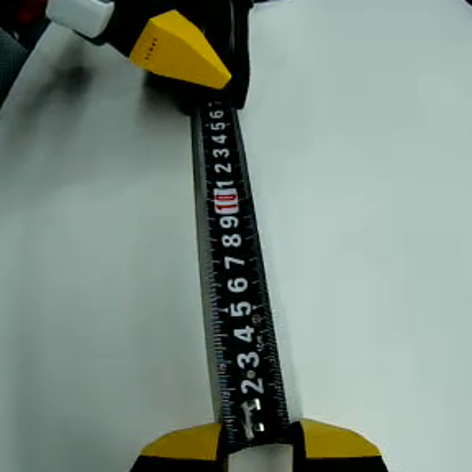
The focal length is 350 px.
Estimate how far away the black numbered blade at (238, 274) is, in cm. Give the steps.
Physical size ≈ 2.2 cm
Edge pixels: (202, 280), (263, 270)
Size in the image = √((263 − 202)² + (280 − 270)²) = 62 px
Distance = focal length × physical size / size in the image = 350 × 2.2 / 62 = 12.4 cm
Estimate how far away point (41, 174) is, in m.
0.172
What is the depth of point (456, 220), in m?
0.157
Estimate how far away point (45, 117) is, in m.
0.193
